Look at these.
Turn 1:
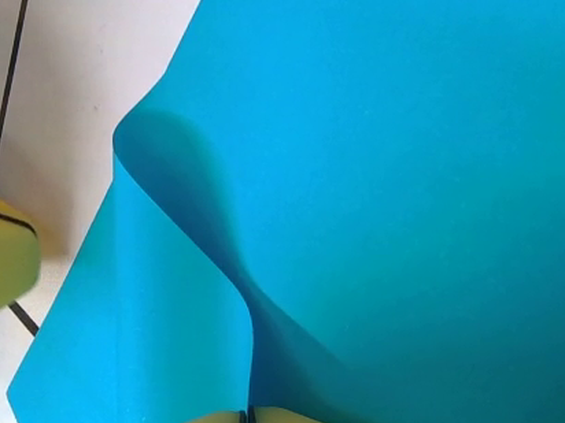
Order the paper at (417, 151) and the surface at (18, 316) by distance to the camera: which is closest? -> The paper at (417, 151).
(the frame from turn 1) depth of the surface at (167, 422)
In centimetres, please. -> ~10.4 cm.
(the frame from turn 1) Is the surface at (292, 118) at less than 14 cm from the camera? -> Yes.
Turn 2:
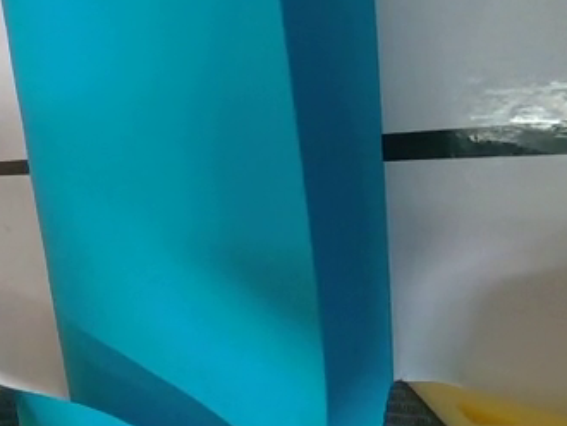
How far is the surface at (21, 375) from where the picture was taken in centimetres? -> ~19.8 cm.
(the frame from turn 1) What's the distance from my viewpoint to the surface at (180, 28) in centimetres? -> ~11.4 cm.
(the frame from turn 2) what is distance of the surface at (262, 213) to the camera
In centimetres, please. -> ~10.7 cm.
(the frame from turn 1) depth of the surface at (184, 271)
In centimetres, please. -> ~10.4 cm.
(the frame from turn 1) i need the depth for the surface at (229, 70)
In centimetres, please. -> ~10.3 cm.
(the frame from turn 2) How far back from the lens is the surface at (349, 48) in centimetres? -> ~9.8 cm.
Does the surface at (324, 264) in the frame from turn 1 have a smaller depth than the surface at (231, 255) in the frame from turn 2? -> Yes.
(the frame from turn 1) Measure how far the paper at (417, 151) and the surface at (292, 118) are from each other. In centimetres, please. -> ~2.3 cm.
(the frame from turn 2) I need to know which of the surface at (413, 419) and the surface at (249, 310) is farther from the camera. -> The surface at (249, 310).
